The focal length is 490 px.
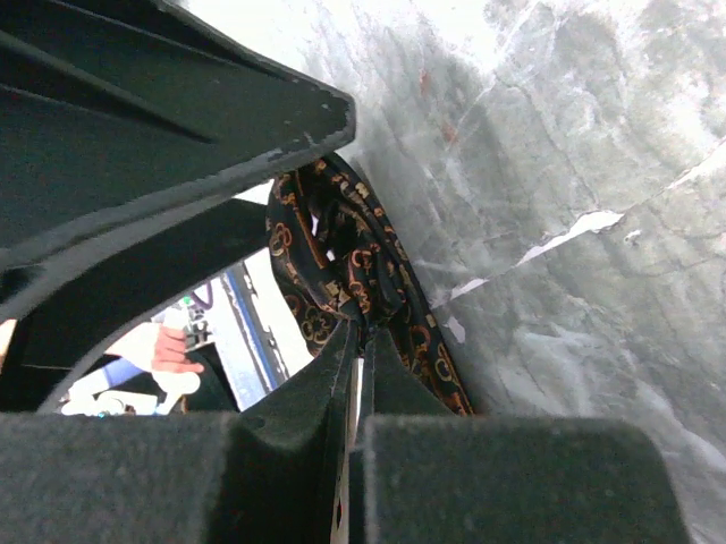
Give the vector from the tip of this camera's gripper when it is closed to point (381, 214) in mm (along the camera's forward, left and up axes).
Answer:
(-3, -5, 35)

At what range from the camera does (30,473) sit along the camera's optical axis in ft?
0.104

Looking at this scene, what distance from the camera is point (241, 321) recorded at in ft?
1.526

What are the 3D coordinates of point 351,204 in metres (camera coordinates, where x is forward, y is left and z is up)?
(0.148, 0.003, 0.020)

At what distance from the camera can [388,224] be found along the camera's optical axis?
0.479ft

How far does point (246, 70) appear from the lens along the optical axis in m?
0.110

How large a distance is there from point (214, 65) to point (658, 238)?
93 millimetres

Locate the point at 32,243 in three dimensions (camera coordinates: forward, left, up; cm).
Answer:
(8.1, 5.4, 0.5)

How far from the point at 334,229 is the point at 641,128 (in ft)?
0.317

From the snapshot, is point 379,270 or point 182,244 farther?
point 182,244

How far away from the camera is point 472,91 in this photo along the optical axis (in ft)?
0.320

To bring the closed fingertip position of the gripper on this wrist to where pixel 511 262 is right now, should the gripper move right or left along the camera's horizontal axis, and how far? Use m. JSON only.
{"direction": "right", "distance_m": 0.031}

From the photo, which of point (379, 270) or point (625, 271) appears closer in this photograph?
point (625, 271)

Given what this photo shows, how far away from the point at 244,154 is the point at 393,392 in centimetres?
5.8

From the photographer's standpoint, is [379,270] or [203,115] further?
[379,270]

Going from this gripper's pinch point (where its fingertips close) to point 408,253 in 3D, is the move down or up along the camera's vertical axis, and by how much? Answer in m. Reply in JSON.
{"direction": "up", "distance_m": 0.023}

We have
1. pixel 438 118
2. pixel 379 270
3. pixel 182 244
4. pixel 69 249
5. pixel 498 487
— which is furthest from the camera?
pixel 182 244

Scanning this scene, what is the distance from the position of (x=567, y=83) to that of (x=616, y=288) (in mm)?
35

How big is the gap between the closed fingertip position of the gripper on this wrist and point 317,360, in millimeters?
41

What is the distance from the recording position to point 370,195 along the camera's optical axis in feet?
0.483

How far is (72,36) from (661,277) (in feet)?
0.379

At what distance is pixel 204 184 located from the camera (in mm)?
100

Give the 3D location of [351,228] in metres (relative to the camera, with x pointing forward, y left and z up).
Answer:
(0.150, 0.004, 0.013)

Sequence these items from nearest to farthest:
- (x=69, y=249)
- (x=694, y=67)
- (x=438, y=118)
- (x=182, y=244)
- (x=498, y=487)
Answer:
(x=498, y=487) → (x=694, y=67) → (x=69, y=249) → (x=438, y=118) → (x=182, y=244)

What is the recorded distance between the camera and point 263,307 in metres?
0.369

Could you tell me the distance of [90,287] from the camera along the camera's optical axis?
6.53 inches

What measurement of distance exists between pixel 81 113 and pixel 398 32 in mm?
69
